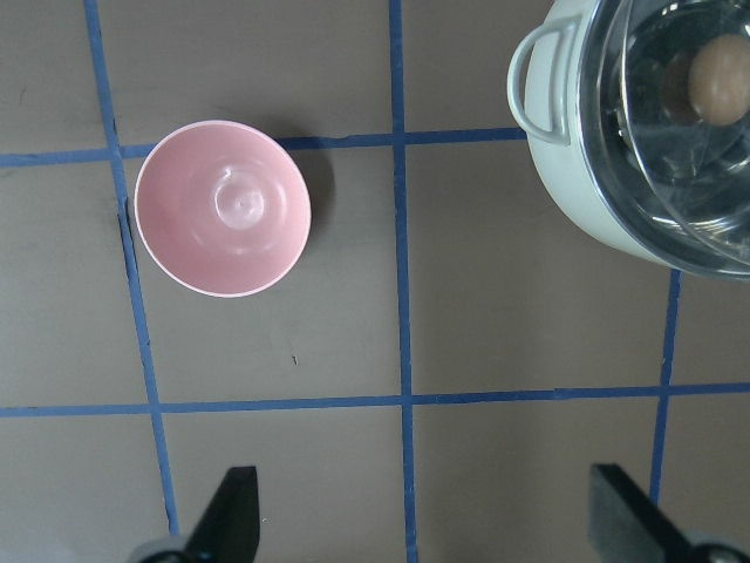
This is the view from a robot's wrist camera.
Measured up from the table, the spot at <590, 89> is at 4.7in.
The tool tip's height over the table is 12.7in.
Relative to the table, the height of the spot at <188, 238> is 1.0in.
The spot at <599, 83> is 4.4in above the table.
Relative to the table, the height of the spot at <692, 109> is 2.4in.
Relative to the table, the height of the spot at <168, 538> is 0.0in.
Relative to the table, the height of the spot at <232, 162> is 0.6in.
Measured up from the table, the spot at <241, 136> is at 1.7in.
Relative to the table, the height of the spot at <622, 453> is 0.0in.
